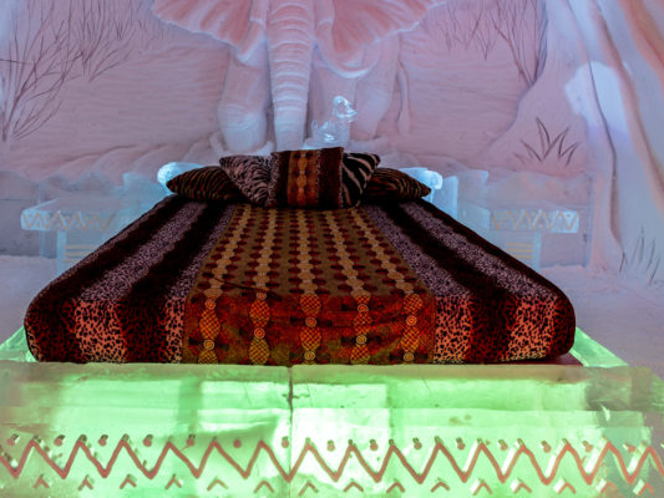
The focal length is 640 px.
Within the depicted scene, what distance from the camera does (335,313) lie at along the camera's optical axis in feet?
4.64

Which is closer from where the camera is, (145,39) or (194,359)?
(194,359)

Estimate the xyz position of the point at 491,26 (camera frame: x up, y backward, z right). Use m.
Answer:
(1.29, -3.61, 0.92)

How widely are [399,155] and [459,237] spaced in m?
1.61

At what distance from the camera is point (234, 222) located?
237 centimetres

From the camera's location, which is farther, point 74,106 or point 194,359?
point 74,106

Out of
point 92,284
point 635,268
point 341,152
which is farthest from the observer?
point 635,268

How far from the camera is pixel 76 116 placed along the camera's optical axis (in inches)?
139

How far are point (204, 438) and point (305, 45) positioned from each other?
8.05 ft

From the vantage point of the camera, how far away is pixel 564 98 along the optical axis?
11.8 ft

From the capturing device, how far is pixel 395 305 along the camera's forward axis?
56.4 inches

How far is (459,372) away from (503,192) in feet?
8.21

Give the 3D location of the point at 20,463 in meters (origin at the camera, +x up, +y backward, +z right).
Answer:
(-0.38, -1.17, -0.57)

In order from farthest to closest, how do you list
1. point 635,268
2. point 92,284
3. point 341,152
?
1. point 635,268
2. point 341,152
3. point 92,284

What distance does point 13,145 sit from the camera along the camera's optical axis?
353cm

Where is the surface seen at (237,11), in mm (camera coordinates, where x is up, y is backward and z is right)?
(1303, -3352, -521)

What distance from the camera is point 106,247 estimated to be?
1929 mm

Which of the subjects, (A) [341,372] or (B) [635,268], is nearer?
(A) [341,372]

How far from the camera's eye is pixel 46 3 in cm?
337

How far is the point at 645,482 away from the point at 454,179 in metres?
2.50

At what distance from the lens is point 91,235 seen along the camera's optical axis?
10.5 ft

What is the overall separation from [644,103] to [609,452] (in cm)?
232

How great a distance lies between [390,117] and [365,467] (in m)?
2.74
